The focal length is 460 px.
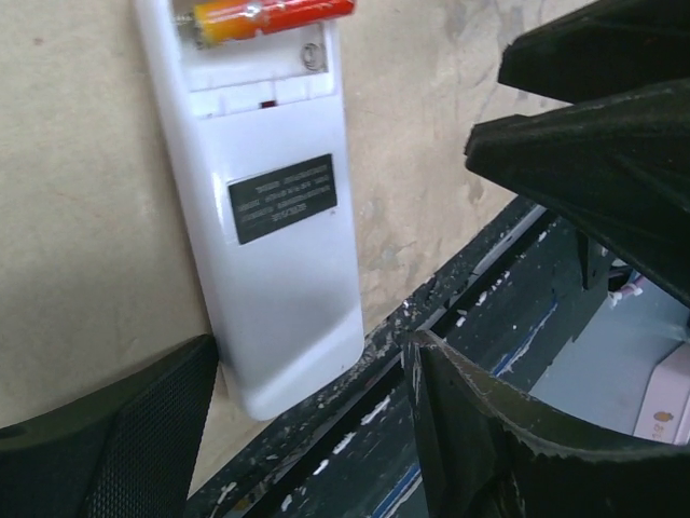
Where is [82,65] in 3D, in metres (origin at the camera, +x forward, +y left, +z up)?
(0.107, 0.062, 0.045)

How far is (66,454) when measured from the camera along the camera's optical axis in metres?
0.063

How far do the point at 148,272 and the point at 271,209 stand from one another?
0.128 feet

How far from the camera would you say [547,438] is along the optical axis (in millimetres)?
67

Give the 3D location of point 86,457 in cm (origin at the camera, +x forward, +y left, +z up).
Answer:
(6.8, 3.8, -2.9)

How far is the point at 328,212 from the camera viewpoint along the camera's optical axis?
0.146 metres

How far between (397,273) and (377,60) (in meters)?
0.089

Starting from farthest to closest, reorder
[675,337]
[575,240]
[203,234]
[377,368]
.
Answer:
1. [675,337]
2. [575,240]
3. [377,368]
4. [203,234]

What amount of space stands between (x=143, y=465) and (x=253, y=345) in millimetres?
55

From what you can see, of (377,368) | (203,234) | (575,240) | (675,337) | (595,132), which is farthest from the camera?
(675,337)

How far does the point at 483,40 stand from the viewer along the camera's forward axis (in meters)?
0.208

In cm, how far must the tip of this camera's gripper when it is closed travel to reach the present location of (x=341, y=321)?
1.8

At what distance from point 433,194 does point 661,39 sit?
0.106 meters

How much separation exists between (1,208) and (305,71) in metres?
0.084

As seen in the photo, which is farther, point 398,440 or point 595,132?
point 398,440

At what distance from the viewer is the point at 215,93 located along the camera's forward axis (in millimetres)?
113

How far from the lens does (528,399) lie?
0.091m

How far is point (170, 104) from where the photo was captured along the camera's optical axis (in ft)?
0.356

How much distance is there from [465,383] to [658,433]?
68.4cm

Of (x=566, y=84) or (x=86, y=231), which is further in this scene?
(x=566, y=84)

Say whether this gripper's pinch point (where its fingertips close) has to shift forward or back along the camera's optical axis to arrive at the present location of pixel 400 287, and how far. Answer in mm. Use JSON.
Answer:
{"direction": "forward", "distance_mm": 65}

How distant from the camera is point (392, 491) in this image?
0.244 m

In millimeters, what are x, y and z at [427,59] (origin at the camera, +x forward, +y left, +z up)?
(187, -33, 80)

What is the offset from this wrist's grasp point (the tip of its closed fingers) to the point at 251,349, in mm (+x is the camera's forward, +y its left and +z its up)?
(-9, 19, -2)

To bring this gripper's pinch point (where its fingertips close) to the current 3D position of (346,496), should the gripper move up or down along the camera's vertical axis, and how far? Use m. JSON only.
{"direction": "down", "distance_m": 0.088}

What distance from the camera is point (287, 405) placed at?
6.14 inches

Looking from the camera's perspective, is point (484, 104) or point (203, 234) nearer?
point (203, 234)
